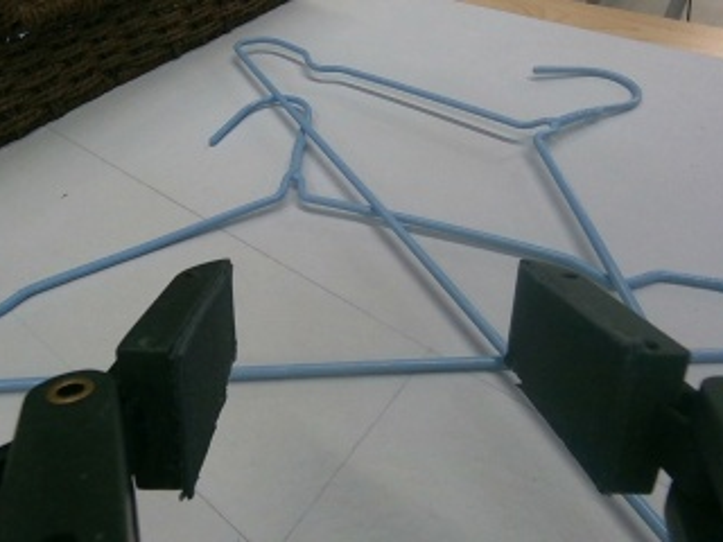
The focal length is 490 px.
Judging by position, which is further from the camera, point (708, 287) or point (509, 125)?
point (509, 125)

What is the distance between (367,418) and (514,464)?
5.0 cm

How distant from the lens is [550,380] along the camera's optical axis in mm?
89

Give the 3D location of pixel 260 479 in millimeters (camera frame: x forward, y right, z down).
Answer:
(161, -34, 69)

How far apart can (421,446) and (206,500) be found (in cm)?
7.3

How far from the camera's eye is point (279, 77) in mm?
334

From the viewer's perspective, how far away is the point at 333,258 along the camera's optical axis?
225 millimetres

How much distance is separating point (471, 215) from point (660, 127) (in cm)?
13.3

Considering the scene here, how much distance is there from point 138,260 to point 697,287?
0.24 meters

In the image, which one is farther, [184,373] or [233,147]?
[233,147]

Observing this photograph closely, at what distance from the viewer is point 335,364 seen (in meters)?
0.19

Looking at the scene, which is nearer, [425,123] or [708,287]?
[708,287]

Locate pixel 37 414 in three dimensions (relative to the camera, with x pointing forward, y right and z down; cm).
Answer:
(6.0, -4.1, 1.8)

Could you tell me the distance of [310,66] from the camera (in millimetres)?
339

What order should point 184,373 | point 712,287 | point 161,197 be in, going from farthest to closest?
1. point 161,197
2. point 712,287
3. point 184,373

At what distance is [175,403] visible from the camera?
68mm

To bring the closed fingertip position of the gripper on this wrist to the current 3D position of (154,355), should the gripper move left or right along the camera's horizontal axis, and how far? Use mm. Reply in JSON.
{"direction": "left", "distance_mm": 30}

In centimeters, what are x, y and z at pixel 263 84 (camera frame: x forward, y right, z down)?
(32.7, -6.7, -12.6)

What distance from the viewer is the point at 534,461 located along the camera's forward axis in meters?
0.17

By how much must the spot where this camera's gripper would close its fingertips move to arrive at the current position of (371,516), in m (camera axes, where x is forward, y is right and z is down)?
(0.041, 0.002, 0.070)

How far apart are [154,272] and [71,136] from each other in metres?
0.14

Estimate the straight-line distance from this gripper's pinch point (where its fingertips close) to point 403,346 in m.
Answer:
0.09

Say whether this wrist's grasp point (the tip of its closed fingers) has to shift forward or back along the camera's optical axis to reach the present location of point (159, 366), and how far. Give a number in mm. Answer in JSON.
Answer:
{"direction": "back", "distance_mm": 46}

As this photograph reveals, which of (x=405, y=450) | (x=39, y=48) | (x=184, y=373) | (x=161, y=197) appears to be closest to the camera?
(x=184, y=373)

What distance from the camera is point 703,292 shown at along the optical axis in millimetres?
210

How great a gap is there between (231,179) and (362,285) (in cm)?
10.3

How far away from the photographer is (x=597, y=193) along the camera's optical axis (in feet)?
0.82
